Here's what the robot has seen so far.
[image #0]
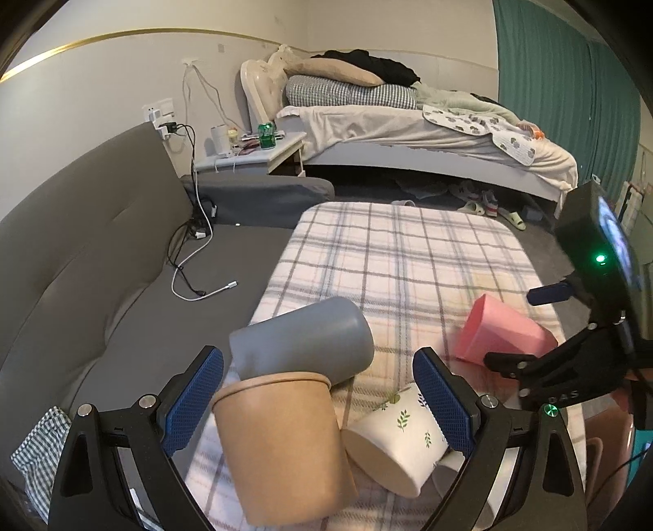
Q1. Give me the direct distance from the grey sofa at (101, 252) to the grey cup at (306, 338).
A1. I'd say 0.662 m.

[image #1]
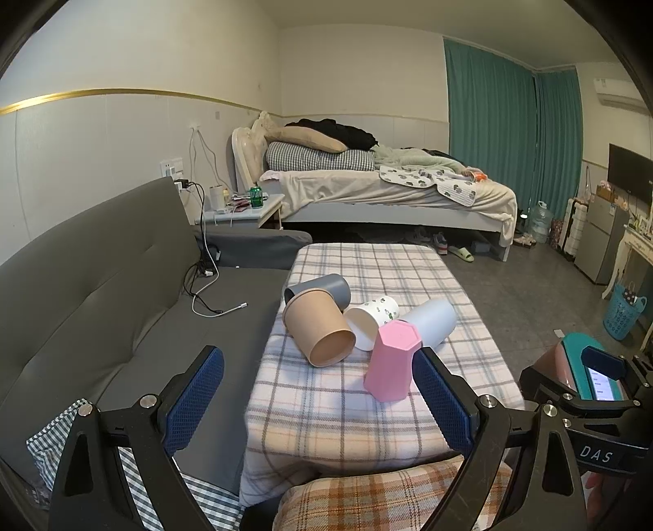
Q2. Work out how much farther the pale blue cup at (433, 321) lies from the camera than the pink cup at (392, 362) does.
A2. Roughly 0.072 m farther from the camera.

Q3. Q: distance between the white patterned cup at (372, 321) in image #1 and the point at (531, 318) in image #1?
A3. It's about 1.405 m.

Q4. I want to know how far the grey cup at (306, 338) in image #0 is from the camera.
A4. Roughly 0.175 m from the viewpoint.

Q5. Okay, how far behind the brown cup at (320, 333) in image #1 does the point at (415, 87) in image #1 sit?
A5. by 1.936 m

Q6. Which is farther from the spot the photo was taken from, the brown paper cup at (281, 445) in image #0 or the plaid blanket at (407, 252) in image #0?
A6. The plaid blanket.

